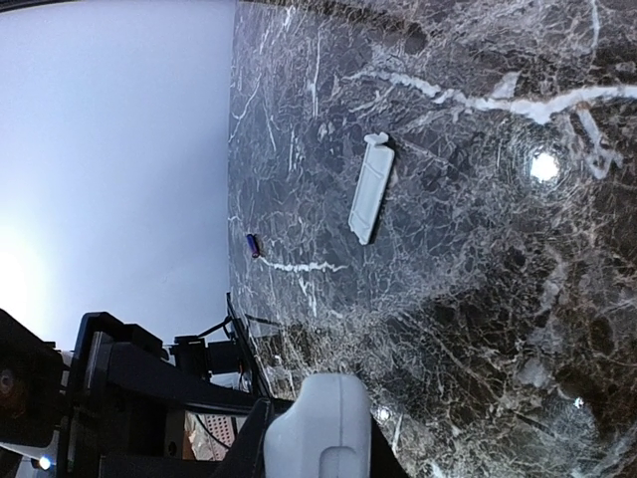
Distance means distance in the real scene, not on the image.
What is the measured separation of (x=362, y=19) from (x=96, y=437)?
0.249 metres

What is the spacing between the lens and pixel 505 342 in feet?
0.336

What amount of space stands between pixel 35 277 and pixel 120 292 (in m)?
0.220

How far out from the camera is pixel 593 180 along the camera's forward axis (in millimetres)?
70

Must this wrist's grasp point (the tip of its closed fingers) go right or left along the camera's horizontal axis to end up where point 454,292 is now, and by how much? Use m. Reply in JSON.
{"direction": "right", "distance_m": 0.058}

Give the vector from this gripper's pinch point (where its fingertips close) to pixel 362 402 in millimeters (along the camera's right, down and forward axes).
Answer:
(10, -21, -35)

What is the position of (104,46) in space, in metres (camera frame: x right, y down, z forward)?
(-0.452, -0.426, 0.575)

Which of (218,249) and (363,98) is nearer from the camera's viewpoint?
(363,98)

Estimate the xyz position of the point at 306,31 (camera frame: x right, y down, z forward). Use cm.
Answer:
(-0.3, -17.8, 25.5)

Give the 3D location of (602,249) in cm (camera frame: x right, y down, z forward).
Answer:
(8.0, 0.3, 6.9)

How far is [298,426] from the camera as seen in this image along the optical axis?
2.17 inches

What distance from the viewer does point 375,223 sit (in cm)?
18.1

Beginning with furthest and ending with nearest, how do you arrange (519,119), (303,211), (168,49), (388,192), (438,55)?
(168,49)
(303,211)
(388,192)
(438,55)
(519,119)

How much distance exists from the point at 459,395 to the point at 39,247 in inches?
32.39

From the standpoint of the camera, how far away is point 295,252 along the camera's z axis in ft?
1.009

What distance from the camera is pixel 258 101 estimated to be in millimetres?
421

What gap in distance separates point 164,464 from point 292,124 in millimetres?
277

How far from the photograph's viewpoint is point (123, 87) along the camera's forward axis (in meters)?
0.613

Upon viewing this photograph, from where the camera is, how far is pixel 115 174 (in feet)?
2.110

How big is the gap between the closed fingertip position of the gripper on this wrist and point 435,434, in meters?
0.082

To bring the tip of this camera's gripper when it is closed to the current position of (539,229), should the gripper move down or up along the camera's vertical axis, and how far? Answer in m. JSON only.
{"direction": "up", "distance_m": 0.055}

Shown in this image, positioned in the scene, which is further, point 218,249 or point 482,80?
point 218,249

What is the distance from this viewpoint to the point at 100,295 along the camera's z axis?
0.674 meters

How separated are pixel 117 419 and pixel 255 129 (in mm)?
394

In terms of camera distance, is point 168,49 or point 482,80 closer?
point 482,80

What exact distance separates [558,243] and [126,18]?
33.61 inches

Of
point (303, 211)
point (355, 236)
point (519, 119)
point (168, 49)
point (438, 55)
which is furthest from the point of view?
point (168, 49)
